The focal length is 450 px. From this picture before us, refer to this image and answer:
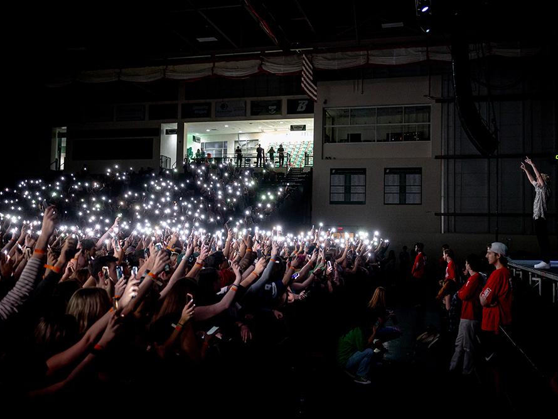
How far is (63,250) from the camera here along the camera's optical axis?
131 inches

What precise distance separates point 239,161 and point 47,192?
10679mm

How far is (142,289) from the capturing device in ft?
9.35

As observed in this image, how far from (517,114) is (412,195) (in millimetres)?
6229

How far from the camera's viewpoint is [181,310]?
362cm

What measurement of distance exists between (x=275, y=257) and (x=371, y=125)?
64.2ft

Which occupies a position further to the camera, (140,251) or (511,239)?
(511,239)

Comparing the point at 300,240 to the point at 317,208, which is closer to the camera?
the point at 300,240

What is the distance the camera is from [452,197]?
21.9m

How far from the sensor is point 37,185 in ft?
76.9

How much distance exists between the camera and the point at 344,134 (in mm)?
24338

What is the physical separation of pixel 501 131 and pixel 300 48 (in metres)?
10.7

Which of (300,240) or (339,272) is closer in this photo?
(339,272)

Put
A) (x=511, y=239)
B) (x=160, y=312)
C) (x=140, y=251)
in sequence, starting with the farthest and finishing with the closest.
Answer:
(x=511, y=239), (x=140, y=251), (x=160, y=312)

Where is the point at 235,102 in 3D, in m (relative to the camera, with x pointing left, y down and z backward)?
(2.67, -6.61, -27.92)

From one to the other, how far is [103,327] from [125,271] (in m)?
3.41

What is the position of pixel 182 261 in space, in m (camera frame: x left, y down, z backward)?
(0.85, 0.46, -4.01)

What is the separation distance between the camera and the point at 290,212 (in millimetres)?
21383

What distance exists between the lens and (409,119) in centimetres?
2318

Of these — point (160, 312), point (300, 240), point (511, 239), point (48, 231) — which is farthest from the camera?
point (511, 239)

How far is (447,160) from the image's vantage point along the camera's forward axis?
72.8 ft

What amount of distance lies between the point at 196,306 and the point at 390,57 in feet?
65.0

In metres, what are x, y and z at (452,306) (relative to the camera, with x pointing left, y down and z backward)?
(-3.13, 1.75, -8.06)
